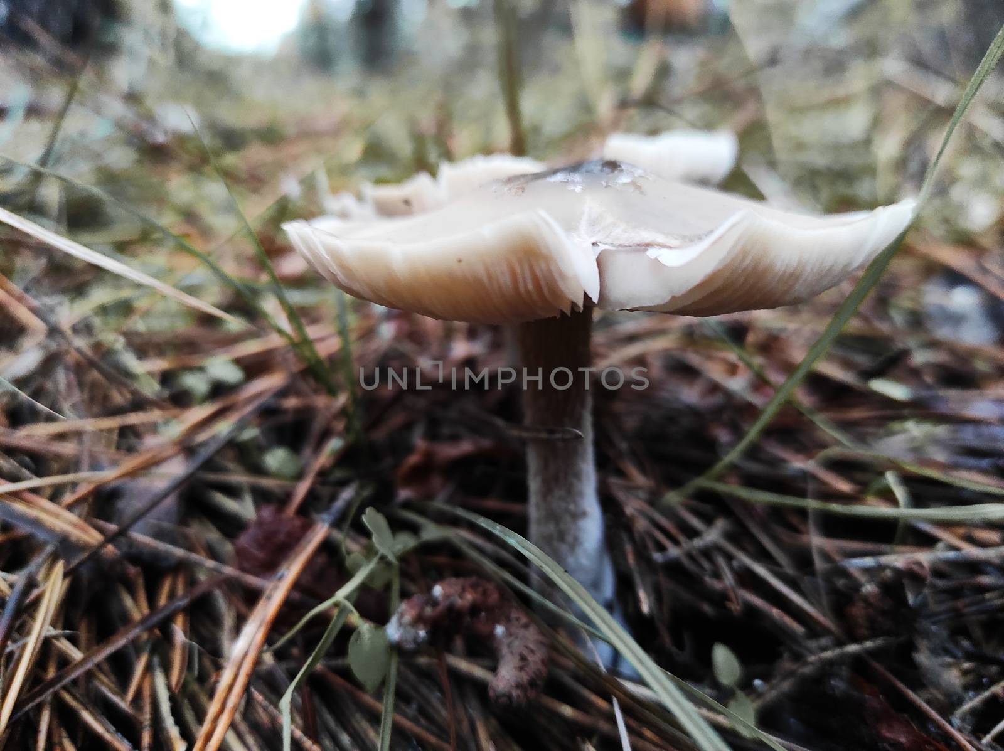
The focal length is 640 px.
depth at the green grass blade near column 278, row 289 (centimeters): 10
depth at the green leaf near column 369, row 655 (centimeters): 8
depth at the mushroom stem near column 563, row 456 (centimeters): 10
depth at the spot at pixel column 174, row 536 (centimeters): 10
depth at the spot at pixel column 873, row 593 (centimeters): 9
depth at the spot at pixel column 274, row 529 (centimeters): 10
